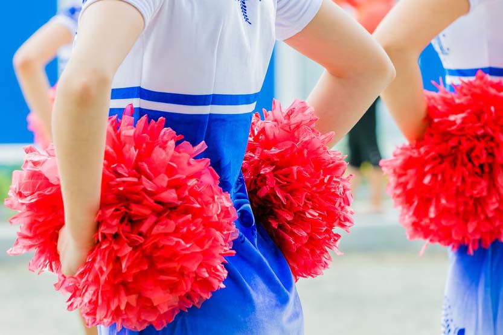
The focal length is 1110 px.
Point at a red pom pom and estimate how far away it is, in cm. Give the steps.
Position in the image: (135, 228)
Opposite edges: (10, 197), (233, 252)
Apparent size = sqrt((233 - 10)^2 + (252 - 197)^2) = 230 px
Real size: about 32.0 cm
Depth = focal length * real size / apparent size = 1110 * 32.0 / 230 = 154.4 cm
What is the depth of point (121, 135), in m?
1.554
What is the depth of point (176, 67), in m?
1.575
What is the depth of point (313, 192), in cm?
179.5
